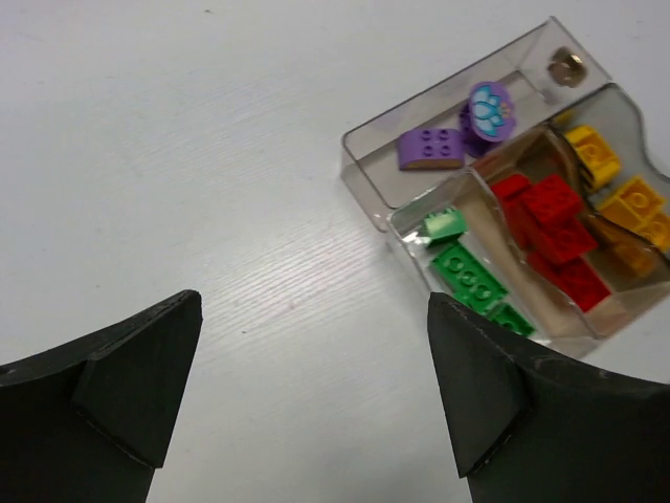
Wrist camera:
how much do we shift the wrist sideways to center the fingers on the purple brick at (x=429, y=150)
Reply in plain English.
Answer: Roughly 0.097 m to the right.
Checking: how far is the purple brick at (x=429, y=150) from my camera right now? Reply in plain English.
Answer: 0.376 m or so.
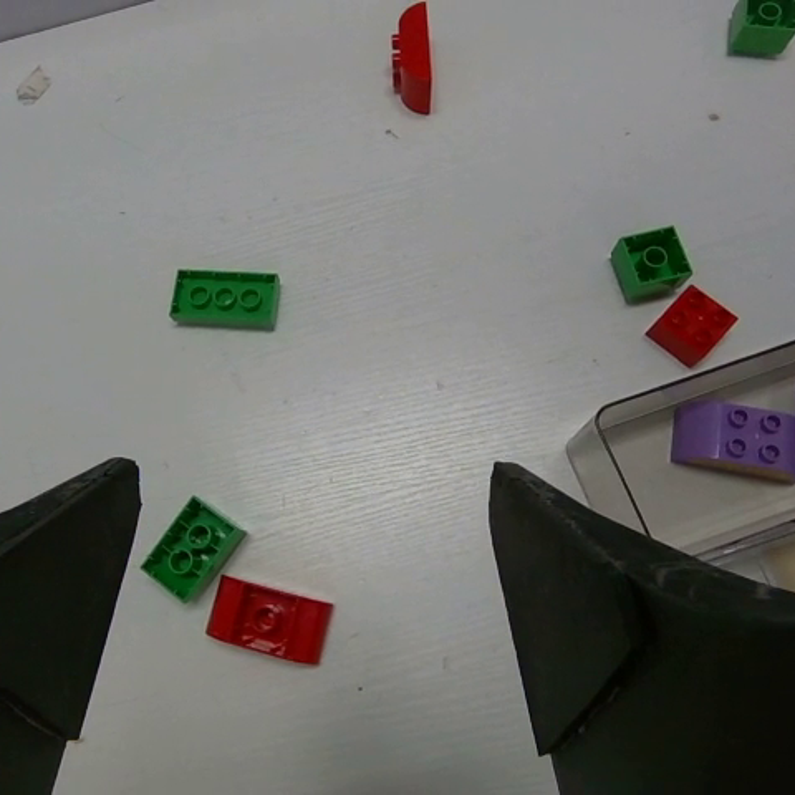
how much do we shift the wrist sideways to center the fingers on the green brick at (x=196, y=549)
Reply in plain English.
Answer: Roughly 0.070 m to the left.
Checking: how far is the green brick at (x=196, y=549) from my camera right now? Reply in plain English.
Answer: 0.352 m or so.
